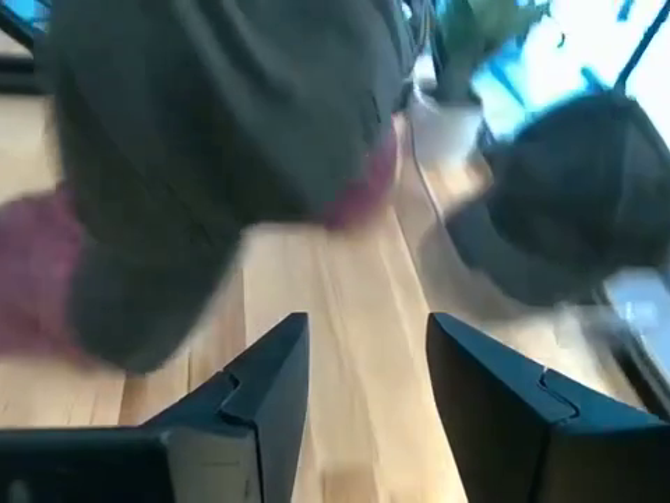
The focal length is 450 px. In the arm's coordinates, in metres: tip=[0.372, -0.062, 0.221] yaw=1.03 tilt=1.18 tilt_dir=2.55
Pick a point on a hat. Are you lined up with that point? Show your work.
Hat: pixel (577, 218)
Going straight down, the gripper lands: below the image
Offset right in the image ≈ 0.191 m
Offset up in the image ≈ 0.204 m
Image right, in the arm's axes = (cos(yaw), sin(yaw)) = (cos(1.03), sin(1.03)) = (0.515, 0.857)
Image up, in the arm's axes = (-sin(yaw), cos(yaw)) = (-0.857, 0.515)
Move = offset right * image right + offset up * image up = 0.191 * (0.515, 0.857) + 0.204 * (-0.857, 0.515) = (-0.076, 0.269) m
Goal = tip + move = (0.372, -0.062) + (-0.076, 0.269) = (0.296, 0.207) m
Length of the move = sqrt((-0.076)^2 + 0.269^2) = 0.280 m
Lined up (within 0.02 m)? 0.280 >= 0.02, so no
